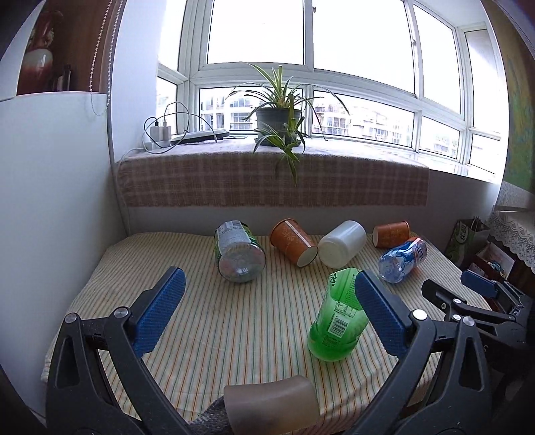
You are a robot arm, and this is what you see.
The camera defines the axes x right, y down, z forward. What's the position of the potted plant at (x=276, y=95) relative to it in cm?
(2.2, -34.6, 54.7)
